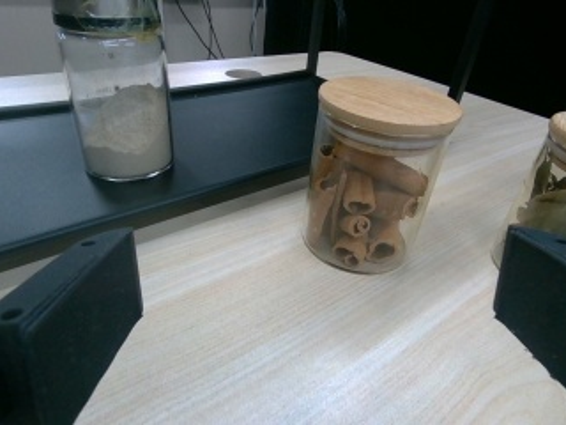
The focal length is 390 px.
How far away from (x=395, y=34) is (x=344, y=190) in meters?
1.010

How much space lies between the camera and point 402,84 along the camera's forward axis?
20.6 centimetres

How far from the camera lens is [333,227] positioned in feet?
0.662

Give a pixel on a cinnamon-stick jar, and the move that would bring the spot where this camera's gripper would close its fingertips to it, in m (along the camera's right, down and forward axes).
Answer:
(377,174), offset (0.033, -0.025, 0.064)

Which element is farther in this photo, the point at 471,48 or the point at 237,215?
the point at 471,48

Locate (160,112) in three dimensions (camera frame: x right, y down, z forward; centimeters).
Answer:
(-7.8, -6.4, 24.6)

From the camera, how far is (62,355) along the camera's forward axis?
0.064m

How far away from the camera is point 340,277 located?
0.683 feet

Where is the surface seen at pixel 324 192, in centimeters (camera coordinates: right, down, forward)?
(2.2, -1.0, 19.9)

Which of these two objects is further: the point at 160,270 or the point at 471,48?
the point at 471,48

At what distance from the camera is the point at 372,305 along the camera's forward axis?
19.2 centimetres

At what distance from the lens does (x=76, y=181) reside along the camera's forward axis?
9.91 inches

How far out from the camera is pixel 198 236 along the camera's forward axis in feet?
0.751

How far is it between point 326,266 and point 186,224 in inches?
3.54

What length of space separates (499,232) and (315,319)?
145 mm

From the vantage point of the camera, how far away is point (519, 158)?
0.364 meters

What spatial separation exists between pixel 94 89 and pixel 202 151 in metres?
0.098

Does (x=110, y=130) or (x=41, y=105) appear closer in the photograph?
(x=110, y=130)
